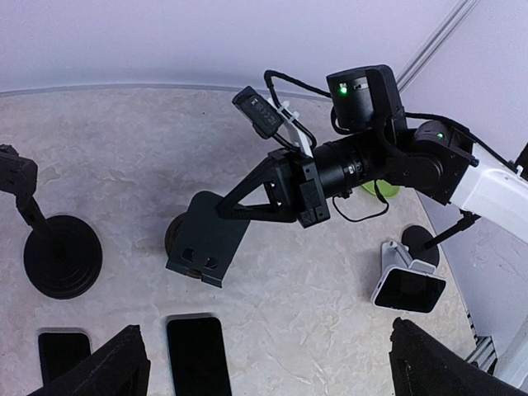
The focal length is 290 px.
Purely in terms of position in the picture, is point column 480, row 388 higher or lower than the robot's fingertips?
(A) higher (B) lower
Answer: (B)
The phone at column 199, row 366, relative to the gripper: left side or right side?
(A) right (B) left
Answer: (B)
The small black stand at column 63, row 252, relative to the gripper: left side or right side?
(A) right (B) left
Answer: (B)
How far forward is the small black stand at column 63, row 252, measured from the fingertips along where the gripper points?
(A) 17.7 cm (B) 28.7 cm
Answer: (A)
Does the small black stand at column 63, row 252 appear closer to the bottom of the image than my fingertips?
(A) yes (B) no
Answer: (B)
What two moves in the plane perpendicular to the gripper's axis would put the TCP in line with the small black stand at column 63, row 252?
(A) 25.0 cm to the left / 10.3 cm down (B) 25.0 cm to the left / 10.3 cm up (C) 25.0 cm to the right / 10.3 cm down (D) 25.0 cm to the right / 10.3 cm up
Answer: (A)
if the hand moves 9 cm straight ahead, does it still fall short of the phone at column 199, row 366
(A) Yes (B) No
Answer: (A)
